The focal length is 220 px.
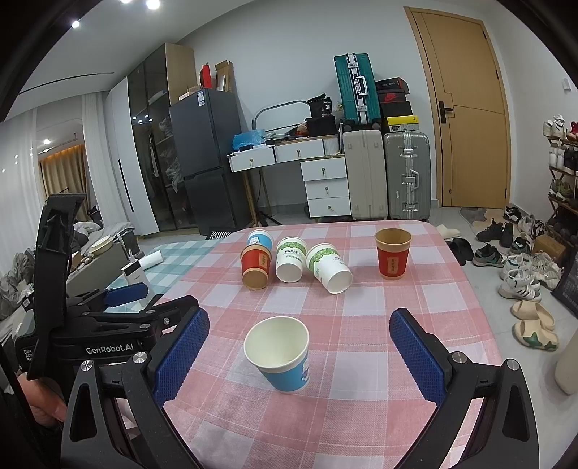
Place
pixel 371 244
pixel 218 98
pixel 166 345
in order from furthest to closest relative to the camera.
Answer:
pixel 218 98, pixel 371 244, pixel 166 345

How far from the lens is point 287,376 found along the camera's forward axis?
8.30 inches

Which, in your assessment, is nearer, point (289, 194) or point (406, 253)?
point (406, 253)

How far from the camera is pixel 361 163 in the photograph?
163.2cm

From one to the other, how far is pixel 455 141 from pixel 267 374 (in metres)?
2.69

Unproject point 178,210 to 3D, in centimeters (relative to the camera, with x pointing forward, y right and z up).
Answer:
(271.6, -164.4, 52.2)

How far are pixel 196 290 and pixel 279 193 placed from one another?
220.9cm

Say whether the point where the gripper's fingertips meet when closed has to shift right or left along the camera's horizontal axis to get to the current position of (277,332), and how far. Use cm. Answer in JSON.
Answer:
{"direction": "left", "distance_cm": 2.5}

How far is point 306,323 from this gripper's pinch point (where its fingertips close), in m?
0.24

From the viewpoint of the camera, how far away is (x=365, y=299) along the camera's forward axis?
37.3 cm

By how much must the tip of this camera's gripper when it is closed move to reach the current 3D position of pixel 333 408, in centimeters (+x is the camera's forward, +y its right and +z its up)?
(7.9, 4.1, -15.1)

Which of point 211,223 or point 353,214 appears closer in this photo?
point 353,214

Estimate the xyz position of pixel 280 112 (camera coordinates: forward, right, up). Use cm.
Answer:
(207.6, -18.4, 148.5)

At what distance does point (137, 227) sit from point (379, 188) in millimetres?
3839

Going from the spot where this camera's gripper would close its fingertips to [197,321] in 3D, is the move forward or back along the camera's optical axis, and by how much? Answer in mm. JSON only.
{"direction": "back", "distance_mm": 35}

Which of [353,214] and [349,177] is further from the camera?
[353,214]

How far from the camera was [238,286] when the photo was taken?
0.48 meters

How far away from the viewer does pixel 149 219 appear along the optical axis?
9.847 feet

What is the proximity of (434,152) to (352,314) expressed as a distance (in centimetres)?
237.4

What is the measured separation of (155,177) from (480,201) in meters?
4.27

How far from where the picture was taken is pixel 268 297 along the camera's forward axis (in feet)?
1.42

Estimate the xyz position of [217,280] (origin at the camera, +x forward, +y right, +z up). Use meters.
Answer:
(0.527, -0.200, -0.079)

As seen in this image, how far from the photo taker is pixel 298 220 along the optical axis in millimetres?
2366

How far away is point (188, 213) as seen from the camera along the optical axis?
2680mm

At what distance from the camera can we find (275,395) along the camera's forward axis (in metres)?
0.24

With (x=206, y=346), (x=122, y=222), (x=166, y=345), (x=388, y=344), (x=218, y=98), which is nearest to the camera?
(x=166, y=345)

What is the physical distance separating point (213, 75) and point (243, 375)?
122.56 inches
